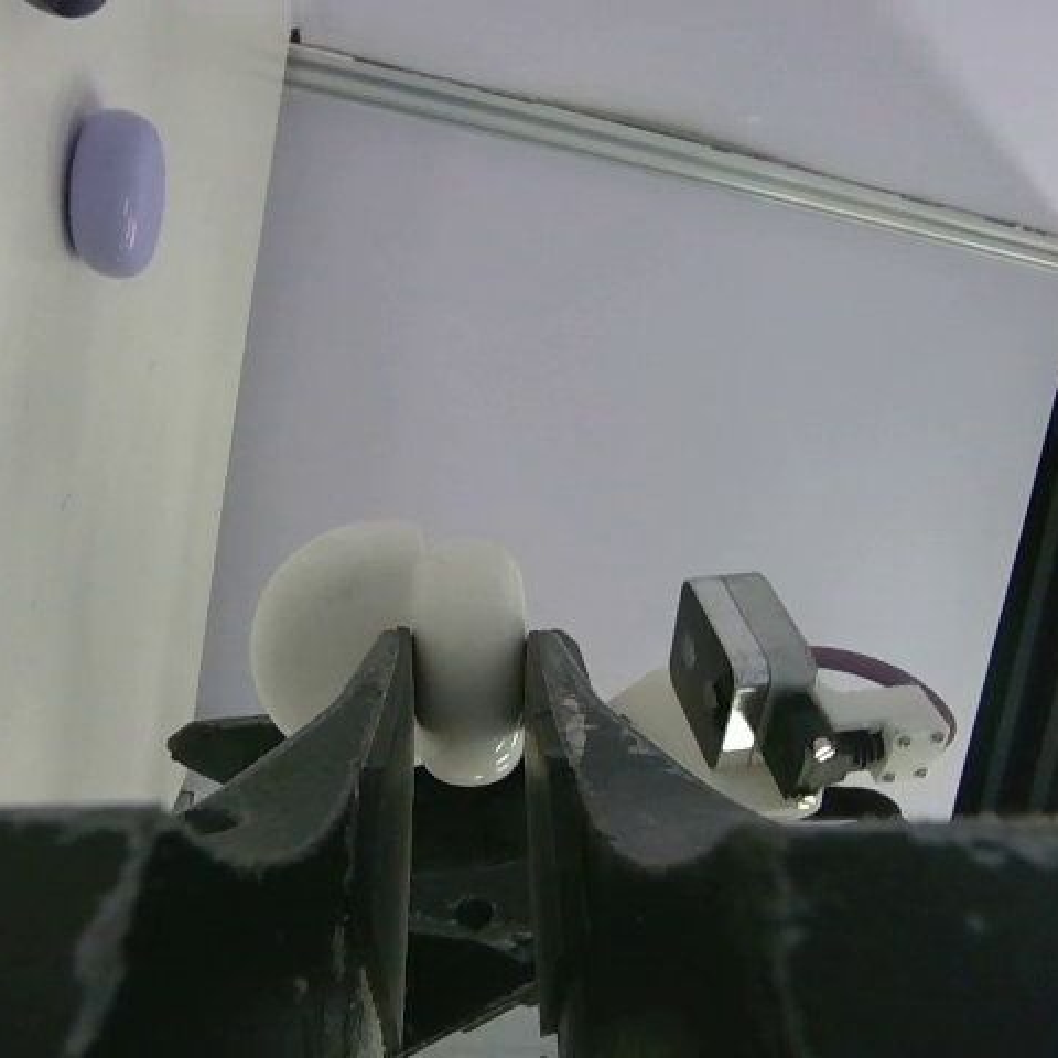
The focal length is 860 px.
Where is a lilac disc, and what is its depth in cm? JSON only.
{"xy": [120, 159], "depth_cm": 24.7}
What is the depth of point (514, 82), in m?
0.811
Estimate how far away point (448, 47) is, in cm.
76.5
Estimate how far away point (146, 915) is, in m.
0.032
